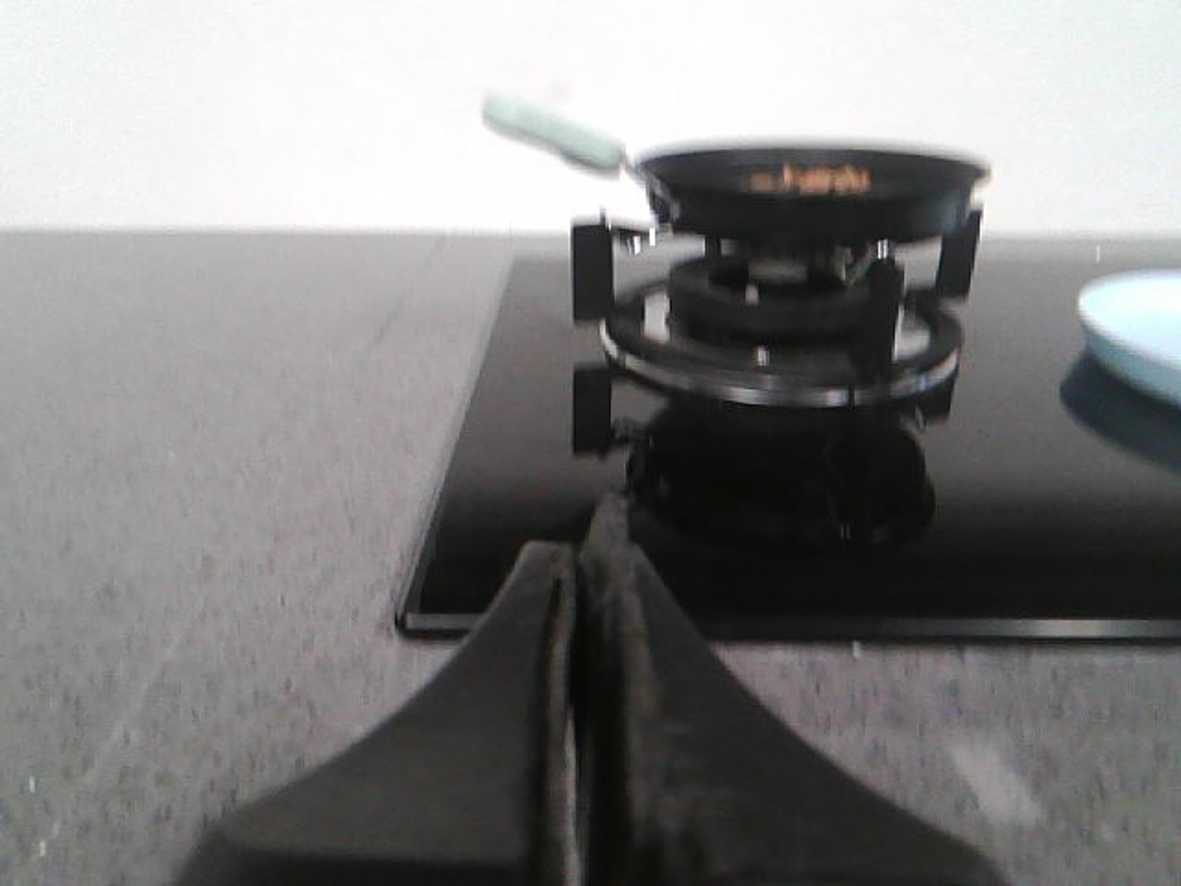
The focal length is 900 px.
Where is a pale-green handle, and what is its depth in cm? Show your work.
Position in the image: (513, 119)
Edge pixels: (485, 105), (623, 161)
Span in the image = sqrt((623 - 485)^2 + (161 - 105)^2) = 149 px
Real span ≈ 6.2 cm
Depth = focal length * real span / span in the image = 900 * 6.2 / 149 = 37.4 cm
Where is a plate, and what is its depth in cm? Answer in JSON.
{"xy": [1130, 312], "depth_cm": 47.5}
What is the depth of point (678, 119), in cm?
68.5
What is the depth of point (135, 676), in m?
0.235
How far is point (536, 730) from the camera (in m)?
0.074
